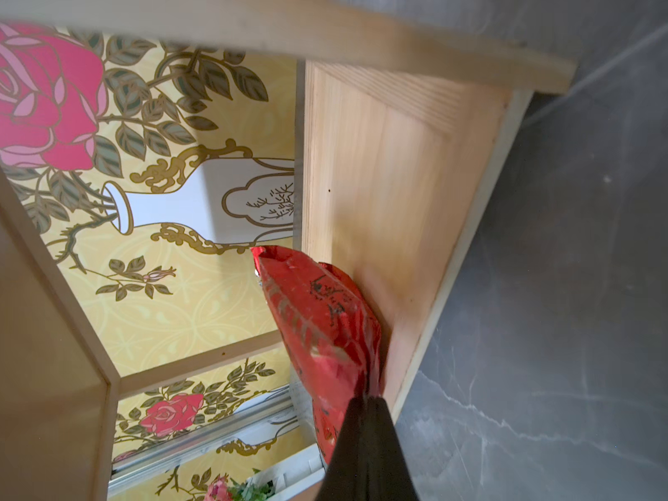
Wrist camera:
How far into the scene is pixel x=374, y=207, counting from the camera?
0.168 meters
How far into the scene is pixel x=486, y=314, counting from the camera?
0.128 meters
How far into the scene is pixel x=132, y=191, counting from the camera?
0.358 meters
